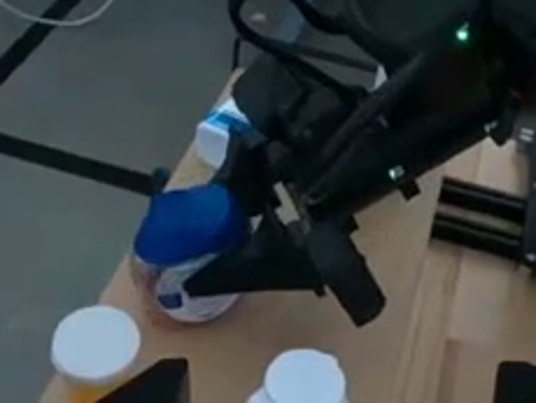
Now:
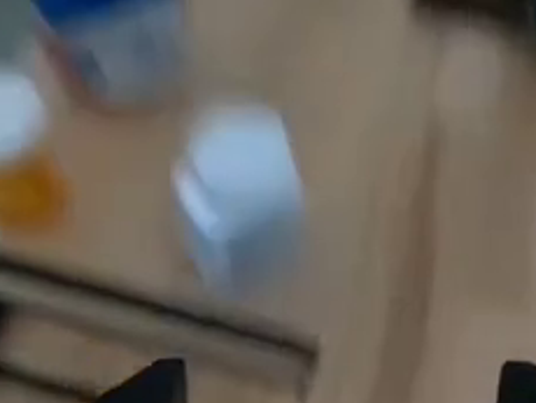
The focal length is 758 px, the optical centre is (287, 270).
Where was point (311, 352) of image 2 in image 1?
out of view
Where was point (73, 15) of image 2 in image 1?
[168, 261]
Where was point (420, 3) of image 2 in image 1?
[432, 238]
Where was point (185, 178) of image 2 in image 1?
[257, 399]
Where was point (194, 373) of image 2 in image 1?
out of view
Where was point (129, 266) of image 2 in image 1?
out of view
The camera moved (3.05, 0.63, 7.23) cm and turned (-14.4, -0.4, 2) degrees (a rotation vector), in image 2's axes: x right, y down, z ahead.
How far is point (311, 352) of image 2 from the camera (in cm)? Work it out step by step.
Match in image 1: out of view, so can't triangulate
Estimated depth ≈ 31.4 cm
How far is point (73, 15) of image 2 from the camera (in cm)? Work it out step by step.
Match in image 1: (168, 261)
Lens distortion: small
Corrected for the turn = (168, 261) rotated by (14.4, 0.4, -2) degrees = (166, 70)
Disparity in x = 166 − 73 = 93 px
Pixels from centre = 166 − 287 = -121 px
Depth = (focal length × move right − pixels from centre × move ahead) ÷ disparity = (758 × 3.05 − (-121) × 7.23) ÷ 93 = (2311.9 − (-874.83)) ÷ 93 = 3186.73 ÷ 93 = 34.3 cm
